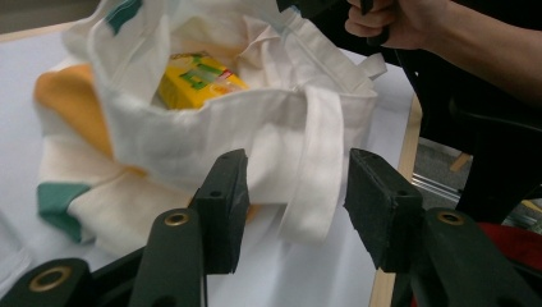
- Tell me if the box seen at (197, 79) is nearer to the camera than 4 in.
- No.
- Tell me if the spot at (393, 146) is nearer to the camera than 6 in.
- No.
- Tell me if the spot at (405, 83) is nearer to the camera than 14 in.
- No.
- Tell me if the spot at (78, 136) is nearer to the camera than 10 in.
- Yes.
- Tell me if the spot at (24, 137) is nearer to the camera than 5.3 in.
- No.
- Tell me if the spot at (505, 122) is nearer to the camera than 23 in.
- Yes.
